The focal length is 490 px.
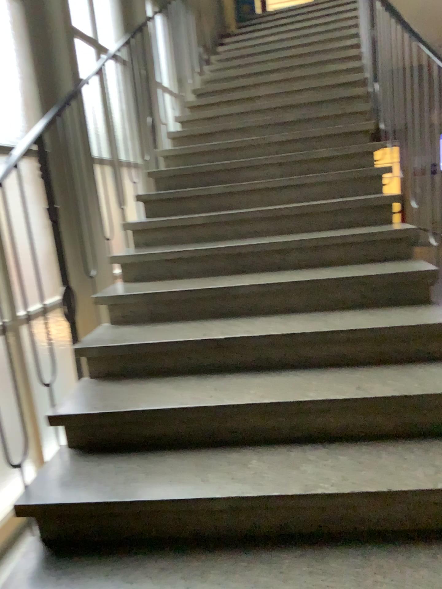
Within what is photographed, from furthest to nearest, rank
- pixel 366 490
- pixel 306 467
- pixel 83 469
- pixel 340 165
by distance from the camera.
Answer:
pixel 340 165
pixel 83 469
pixel 306 467
pixel 366 490

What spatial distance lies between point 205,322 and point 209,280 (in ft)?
0.91

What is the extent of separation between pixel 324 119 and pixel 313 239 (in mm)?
1516

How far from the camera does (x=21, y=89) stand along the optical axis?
278cm

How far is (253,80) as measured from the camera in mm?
4883

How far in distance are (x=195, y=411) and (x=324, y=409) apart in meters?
0.46

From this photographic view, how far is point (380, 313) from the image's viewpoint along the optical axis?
208 cm

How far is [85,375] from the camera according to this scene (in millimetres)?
2123

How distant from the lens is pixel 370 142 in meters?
3.24

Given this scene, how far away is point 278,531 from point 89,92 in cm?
267

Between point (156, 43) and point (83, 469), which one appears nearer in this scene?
point (83, 469)

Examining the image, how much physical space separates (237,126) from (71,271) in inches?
72.4

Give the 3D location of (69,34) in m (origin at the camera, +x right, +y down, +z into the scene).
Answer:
(-0.91, -1.53, 2.94)

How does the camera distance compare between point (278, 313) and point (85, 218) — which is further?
point (85, 218)

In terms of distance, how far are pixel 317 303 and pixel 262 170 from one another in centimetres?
134

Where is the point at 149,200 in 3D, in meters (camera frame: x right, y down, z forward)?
(-0.47, -0.59, 3.28)

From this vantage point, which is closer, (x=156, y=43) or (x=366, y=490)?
(x=366, y=490)

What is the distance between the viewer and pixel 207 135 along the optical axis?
396cm

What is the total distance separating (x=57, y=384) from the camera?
2068mm

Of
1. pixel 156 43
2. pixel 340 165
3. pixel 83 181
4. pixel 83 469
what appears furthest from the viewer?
pixel 156 43

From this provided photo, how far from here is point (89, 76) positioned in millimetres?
3010

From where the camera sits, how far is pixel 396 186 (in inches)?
110

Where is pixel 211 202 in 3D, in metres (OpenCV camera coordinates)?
(-0.05, -0.55, 3.13)
